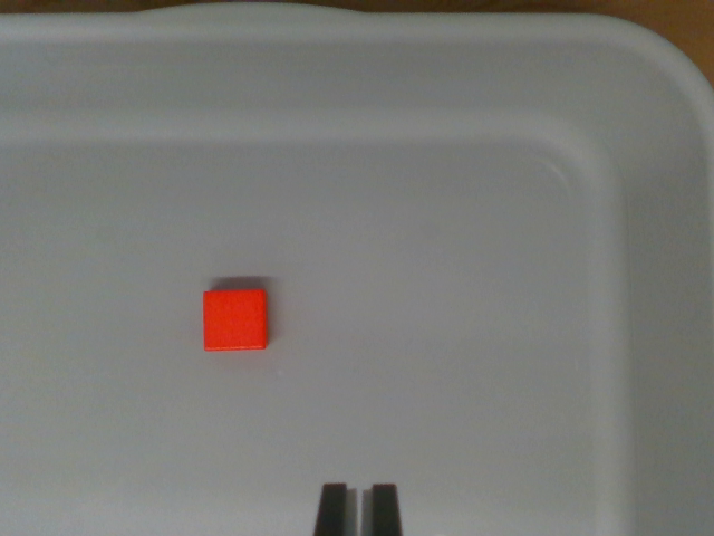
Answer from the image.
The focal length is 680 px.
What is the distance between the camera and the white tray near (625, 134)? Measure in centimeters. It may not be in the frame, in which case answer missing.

Its depth is about 49 cm.

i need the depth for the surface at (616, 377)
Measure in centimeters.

Roughly 52 cm from the viewpoint.

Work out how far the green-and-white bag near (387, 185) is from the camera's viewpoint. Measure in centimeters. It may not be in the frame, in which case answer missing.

missing

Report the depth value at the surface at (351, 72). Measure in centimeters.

Depth: 47 cm.

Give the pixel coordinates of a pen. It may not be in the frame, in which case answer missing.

missing

